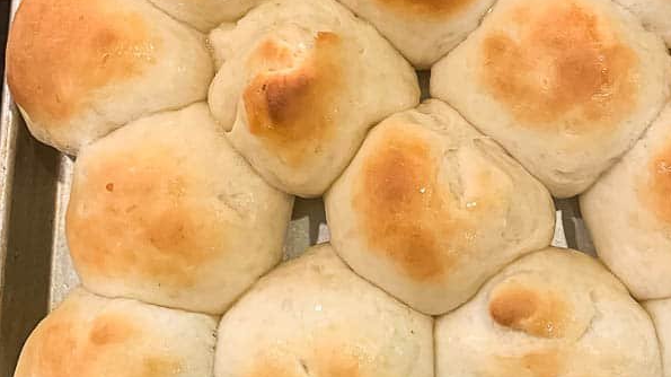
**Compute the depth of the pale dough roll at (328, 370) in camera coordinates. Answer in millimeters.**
447mm

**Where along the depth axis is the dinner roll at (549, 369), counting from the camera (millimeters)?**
445mm

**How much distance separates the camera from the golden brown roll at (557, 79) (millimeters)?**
460mm

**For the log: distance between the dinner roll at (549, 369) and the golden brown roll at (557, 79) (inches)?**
4in

